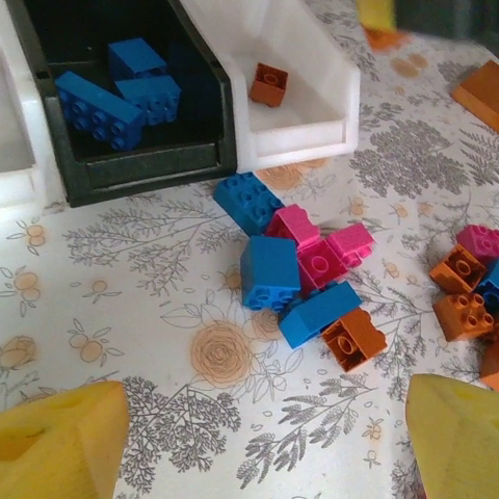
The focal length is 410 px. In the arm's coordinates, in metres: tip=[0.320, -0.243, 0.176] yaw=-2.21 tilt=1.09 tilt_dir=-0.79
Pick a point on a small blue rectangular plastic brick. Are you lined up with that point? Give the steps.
Small blue rectangular plastic brick: at (245, 198)
Where the gripper would land, going straight down: (184, 474)
Gap right in the picture: about 0.024 m
Gap up in the picture: about 0.181 m
Picture right, in the arm's axes = (cos(yaw), sin(yaw)) = (cos(-2.21), sin(-2.21)) = (-0.597, -0.803)
Picture up, in the arm's axes = (-sin(yaw), cos(yaw)) = (0.803, -0.597)
Move = gap right * picture right + gap up * picture up = 0.024 * (-0.597, -0.803) + 0.181 * (0.803, -0.597) = (0.131, -0.127) m
New position = tip + move = (0.320, -0.243) + (0.131, -0.127) = (0.451, -0.370) m
Length of the move = sqrt(0.131^2 + (-0.127)^2) = 0.182 m
Lined up (within 0.02 m)? 0.182 >= 0.02, so no
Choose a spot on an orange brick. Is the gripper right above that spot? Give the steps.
Orange brick: at (353, 340)
Where the gripper would land, going straight down: (184, 474)
Gap right in the picture: about 0.095 m
Gap up in the picture: about 0.074 m
Picture right, in the arm's axes = (cos(yaw), sin(yaw)) = (cos(-2.21), sin(-2.21)) = (-0.597, -0.803)
Picture up, in the arm's axes = (-sin(yaw), cos(yaw)) = (0.803, -0.597)
Move = gap right * picture right + gap up * picture up = 0.095 * (-0.597, -0.803) + 0.074 * (0.803, -0.597) = (0.003, -0.120) m
New position = tip + move = (0.320, -0.243) + (0.003, -0.120) = (0.323, -0.363) m
Length of the move = sqrt(0.003^2 + (-0.120)^2) = 0.120 m
Lined up (within 0.02 m)? 0.120 >= 0.02, so no
